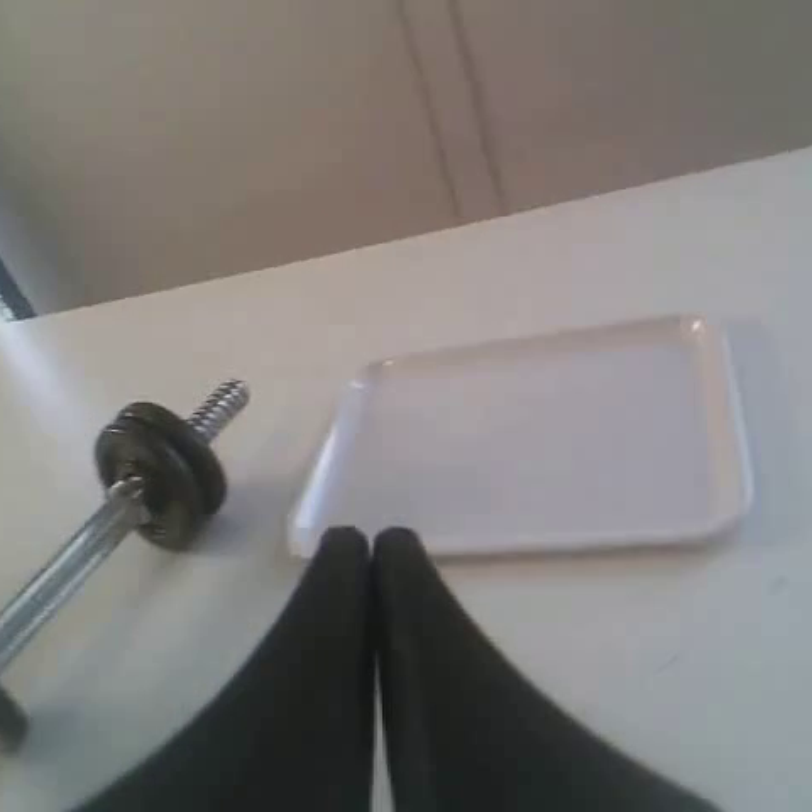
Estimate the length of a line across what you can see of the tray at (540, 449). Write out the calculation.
Real size: about 26.3 cm
Edges: (313, 466), (743, 423)
Size in pixels = sqrt((743 - 313)^2 + (466 - 423)^2) = 432 px
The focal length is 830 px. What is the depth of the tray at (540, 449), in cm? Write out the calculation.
Distance = focal length * real size / size in pixels = 830 * 26.3 / 432 = 50.5 cm
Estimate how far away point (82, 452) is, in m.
0.69
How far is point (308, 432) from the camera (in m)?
0.60
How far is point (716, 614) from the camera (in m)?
0.38
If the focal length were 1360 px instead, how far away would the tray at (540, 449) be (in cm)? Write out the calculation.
Distance = focal length * real size / size in pixels = 1360 * 26.3 / 432 = 82.8 cm
